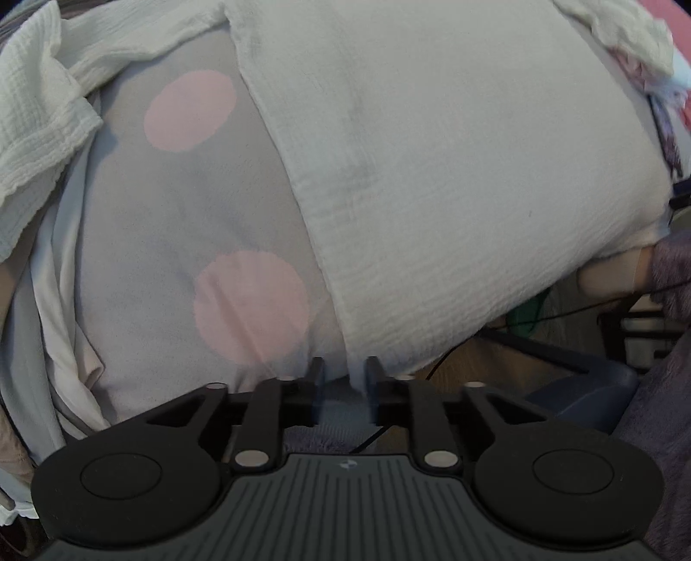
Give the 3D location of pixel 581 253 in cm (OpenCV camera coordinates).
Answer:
(20.5, -3.2, 23.0)

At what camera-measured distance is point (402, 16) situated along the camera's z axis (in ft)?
0.72

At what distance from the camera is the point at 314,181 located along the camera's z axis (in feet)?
0.63

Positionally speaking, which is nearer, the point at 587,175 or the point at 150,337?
the point at 150,337

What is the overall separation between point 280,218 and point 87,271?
143mm

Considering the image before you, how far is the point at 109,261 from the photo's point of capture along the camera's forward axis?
0.17 metres

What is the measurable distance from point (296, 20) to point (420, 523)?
0.32m

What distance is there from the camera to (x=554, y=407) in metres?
0.26

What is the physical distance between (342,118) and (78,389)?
25.1 centimetres

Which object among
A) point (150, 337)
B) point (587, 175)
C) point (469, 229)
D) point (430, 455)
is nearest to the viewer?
point (430, 455)

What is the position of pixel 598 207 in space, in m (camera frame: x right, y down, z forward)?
(0.237, -0.077, 0.231)

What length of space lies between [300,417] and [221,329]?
0.11 metres

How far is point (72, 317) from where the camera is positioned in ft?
0.52

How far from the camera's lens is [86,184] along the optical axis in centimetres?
16.9

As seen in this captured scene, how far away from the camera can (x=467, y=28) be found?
0.23 metres

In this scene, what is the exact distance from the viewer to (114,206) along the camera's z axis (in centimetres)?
17.4

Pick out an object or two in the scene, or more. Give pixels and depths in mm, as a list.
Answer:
- white crinkled cloth (432, 172): 204 mm

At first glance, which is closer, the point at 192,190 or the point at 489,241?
the point at 192,190
